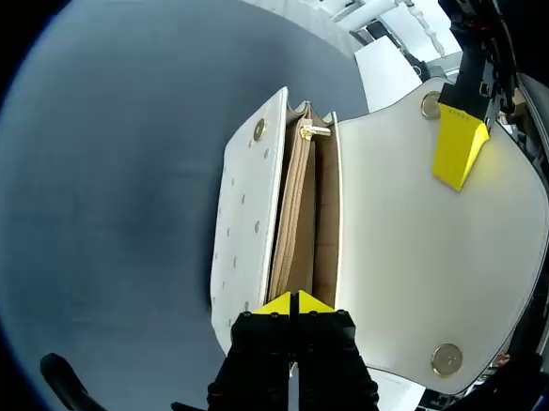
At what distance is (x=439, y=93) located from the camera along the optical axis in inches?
2.84

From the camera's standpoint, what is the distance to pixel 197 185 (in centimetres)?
20.9

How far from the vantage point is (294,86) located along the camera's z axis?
30.9cm

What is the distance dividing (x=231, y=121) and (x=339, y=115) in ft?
0.79

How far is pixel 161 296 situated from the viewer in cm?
16.9

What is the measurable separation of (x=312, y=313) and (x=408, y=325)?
0.228ft

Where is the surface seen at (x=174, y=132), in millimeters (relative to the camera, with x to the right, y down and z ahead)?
(-117, -85, 199)

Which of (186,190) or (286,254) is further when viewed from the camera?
(186,190)

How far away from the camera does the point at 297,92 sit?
1.016 ft

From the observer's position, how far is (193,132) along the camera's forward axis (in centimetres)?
21.2

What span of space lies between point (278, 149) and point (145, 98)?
203 millimetres

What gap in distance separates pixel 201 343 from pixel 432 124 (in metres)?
0.29

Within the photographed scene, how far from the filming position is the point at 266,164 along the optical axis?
119 millimetres

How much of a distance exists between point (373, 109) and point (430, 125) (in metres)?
0.43

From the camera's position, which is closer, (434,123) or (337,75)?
(434,123)

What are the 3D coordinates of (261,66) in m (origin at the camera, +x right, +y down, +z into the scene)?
(-0.027, -0.237, 0.277)

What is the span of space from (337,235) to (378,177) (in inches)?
1.97

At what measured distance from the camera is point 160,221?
18.2cm

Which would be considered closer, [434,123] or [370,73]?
[434,123]

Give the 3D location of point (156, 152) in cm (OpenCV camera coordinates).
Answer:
(-13.1, -6.0, 18.7)

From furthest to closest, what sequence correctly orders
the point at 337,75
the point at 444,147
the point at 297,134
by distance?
the point at 337,75
the point at 297,134
the point at 444,147

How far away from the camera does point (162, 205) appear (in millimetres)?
185

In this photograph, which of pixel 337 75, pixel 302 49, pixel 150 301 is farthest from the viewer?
pixel 337 75
